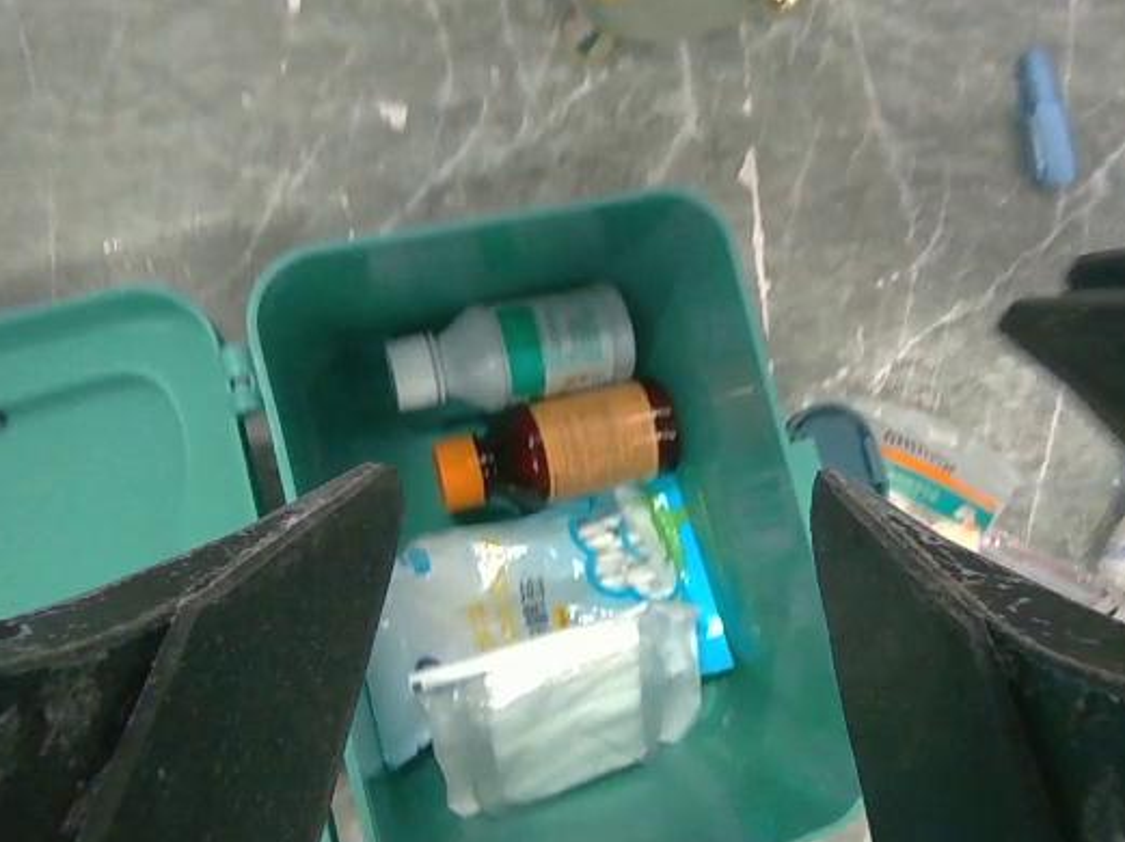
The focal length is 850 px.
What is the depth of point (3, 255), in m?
0.335
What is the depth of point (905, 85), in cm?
47.9
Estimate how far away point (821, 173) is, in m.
0.452
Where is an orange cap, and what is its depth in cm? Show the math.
Pixel: (454, 456)
Opposite edges: (452, 439), (468, 511)
Apparent size = sqrt((468 - 452)^2 + (511 - 439)^2) = 74 px
Real size ≈ 2.9 cm
Depth = focal length * real size / apparent size = 850 * 2.9 / 74 = 33.3 cm
